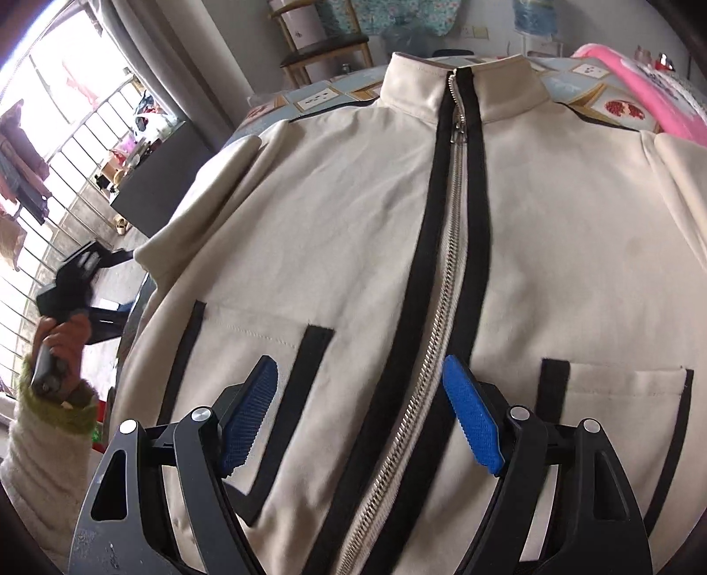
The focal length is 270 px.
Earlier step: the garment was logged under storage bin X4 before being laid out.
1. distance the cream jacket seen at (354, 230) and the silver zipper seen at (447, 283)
I get 6.1 centimeters.
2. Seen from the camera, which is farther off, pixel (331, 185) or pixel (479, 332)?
Probably pixel (331, 185).
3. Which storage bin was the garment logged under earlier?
Storage bin X4
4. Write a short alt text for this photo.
A pale garment with black trim lies spread out on a table in front of a robot gripper, with a person's hand holding a black device at the left.
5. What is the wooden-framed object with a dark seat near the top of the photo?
It is a chair.
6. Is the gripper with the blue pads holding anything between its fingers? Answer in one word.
No
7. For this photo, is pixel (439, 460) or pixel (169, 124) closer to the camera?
Pixel (439, 460) is closer.
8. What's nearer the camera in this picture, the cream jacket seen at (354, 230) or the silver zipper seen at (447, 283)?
the silver zipper
